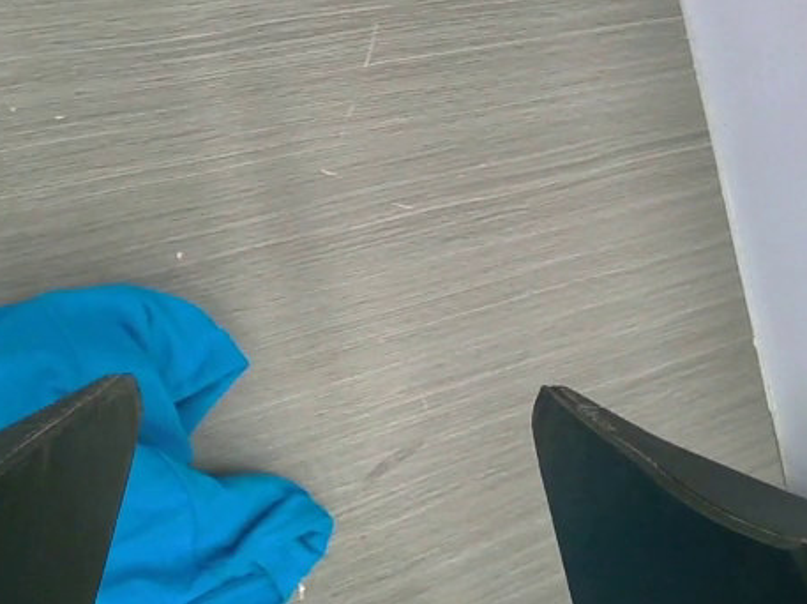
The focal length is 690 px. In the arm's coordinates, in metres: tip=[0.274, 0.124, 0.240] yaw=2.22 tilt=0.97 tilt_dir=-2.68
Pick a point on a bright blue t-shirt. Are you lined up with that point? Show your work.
Bright blue t-shirt: at (211, 551)
Going straight down, the gripper lands at: (228, 384)
Offset right in the image ≈ -0.009 m
Offset up in the image ≈ -0.078 m
Image right, in the arm's axes = (cos(yaw), sin(yaw)) = (cos(2.22), sin(2.22)) = (-0.605, 0.797)
Image up, in the arm's axes = (-sin(yaw), cos(yaw)) = (-0.797, -0.605)
Move = offset right × image right + offset up × image up = -0.009 × (-0.605, 0.797) + (-0.078) × (-0.797, -0.605) = (0.068, 0.040) m
Goal = tip + move = (0.274, 0.124) + (0.068, 0.040) = (0.342, 0.164) m
Length of the move = √(0.068² + 0.040²) = 0.079 m
Lined up (within 0.02 m)? 0.079 ≥ 0.02, so no
